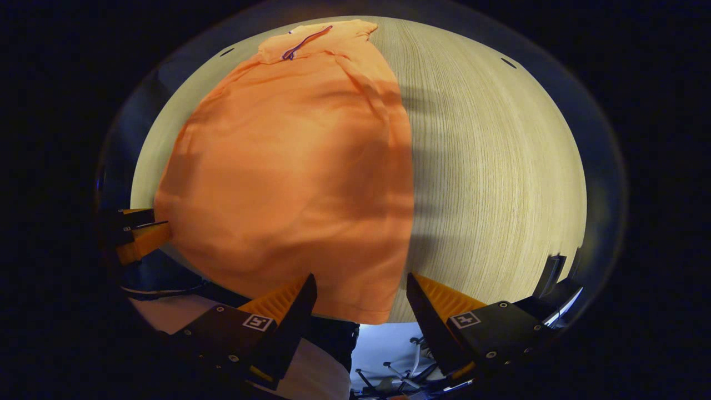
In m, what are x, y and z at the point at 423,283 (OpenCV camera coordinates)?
(0.053, 0.070, 0.120)

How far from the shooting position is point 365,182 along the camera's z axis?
15.8 cm

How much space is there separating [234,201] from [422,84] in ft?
0.905

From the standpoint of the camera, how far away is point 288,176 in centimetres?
15.6

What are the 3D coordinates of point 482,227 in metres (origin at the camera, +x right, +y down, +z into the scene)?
(0.136, 0.028, 0.156)

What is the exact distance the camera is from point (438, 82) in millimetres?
168

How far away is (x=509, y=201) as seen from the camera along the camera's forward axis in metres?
0.155

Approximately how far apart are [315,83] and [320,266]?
22.9 centimetres

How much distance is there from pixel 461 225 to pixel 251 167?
0.226 m

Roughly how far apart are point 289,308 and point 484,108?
32.5 cm

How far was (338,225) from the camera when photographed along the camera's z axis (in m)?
0.153

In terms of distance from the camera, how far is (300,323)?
0.093m

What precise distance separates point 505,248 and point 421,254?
11.7cm

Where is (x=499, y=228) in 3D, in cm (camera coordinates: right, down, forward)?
(16.5, 3.1, 15.4)

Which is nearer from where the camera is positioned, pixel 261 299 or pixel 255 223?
pixel 261 299

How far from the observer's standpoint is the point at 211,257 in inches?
5.91

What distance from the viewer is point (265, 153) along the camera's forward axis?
16.0 cm

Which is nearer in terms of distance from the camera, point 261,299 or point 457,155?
point 261,299

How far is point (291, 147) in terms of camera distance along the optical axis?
0.159m

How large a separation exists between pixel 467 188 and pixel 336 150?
0.458 feet
